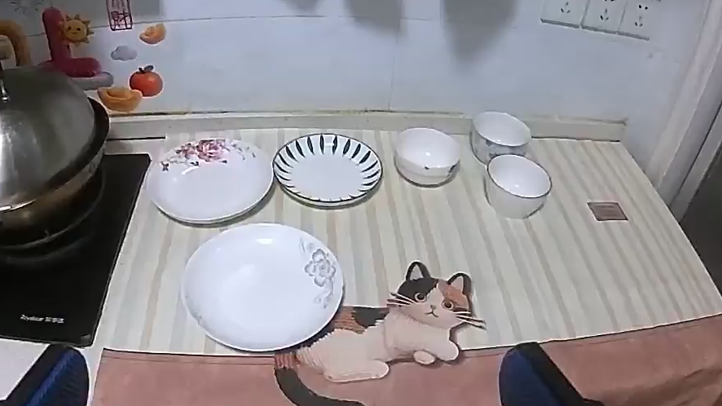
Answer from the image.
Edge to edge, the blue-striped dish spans 7.2 in.
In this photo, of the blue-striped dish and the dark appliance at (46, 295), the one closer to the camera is the dark appliance.
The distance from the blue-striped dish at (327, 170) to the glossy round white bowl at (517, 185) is 12.6 in.
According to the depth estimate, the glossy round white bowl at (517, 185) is 30.0 in from the camera.
